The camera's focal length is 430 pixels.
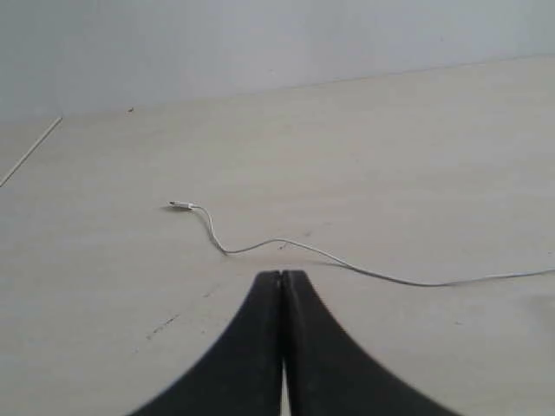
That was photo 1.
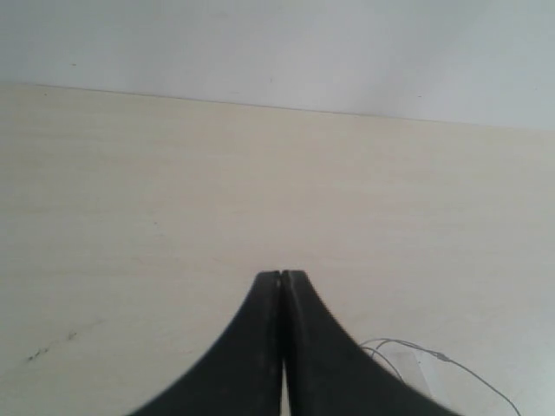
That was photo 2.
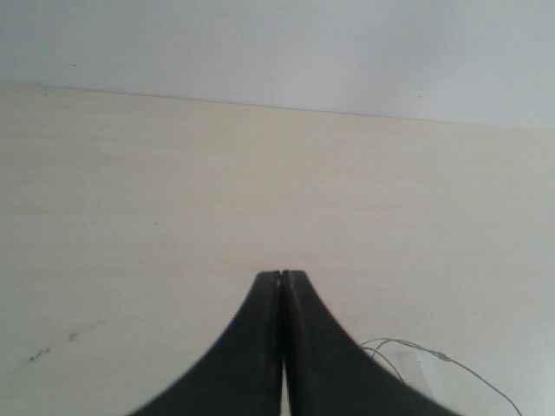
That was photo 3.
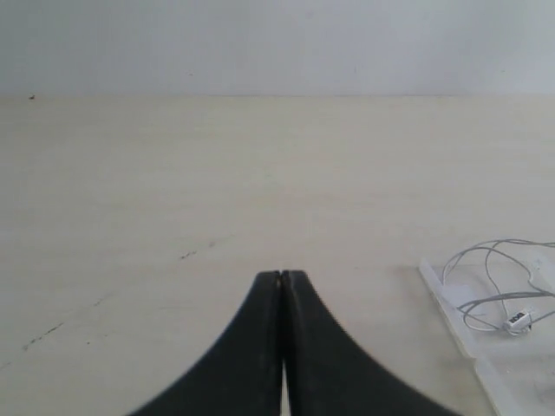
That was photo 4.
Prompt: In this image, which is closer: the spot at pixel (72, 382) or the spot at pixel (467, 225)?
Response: The spot at pixel (72, 382)

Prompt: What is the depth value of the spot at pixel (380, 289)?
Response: 36.3 centimetres

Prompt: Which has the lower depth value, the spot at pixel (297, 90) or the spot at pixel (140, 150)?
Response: The spot at pixel (140, 150)

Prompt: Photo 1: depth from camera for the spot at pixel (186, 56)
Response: 66.0 centimetres

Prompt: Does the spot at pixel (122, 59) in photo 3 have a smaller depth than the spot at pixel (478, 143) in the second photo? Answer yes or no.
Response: Yes

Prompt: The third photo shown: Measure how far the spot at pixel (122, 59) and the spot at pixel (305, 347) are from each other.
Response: 57.0 centimetres

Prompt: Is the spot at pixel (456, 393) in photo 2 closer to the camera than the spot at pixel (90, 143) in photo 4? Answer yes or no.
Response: Yes

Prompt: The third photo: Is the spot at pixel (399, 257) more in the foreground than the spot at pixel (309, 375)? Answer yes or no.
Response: No

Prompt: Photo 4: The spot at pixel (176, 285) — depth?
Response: 35.8 centimetres

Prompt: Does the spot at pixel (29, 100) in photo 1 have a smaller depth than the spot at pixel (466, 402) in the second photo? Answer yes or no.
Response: No

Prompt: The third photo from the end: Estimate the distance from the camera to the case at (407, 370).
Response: 38.8 centimetres

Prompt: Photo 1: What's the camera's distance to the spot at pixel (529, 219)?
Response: 37.8 centimetres

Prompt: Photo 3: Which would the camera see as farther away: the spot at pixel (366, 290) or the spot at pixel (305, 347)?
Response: The spot at pixel (366, 290)

